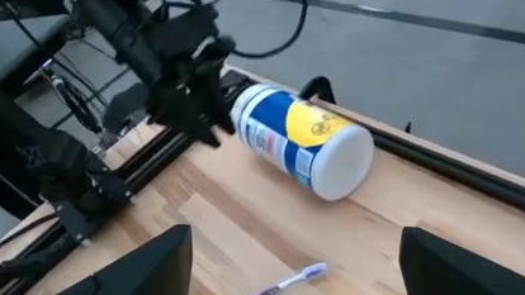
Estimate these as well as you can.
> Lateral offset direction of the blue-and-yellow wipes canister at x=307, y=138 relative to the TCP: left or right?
right
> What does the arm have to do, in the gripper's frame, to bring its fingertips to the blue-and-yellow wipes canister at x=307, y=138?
right by 53 mm; down by 92 mm; forward by 427 mm
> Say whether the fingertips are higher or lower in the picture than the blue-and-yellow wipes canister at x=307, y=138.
lower
